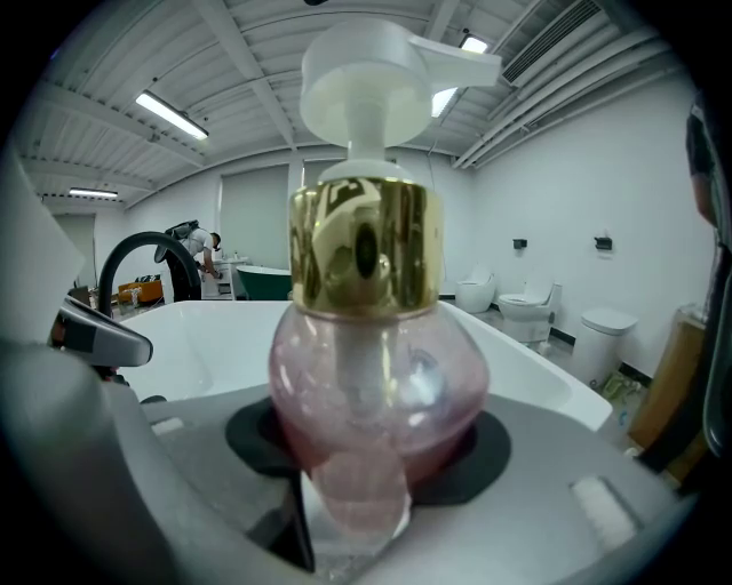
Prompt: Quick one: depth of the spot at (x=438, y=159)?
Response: roughly 2.64 meters

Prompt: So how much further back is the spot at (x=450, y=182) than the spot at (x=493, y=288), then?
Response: roughly 0.42 meters

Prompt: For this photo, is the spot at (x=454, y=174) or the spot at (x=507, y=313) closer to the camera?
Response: the spot at (x=507, y=313)

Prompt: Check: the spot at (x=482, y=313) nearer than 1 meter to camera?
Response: no

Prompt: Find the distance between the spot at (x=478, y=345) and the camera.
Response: roughly 0.47 meters

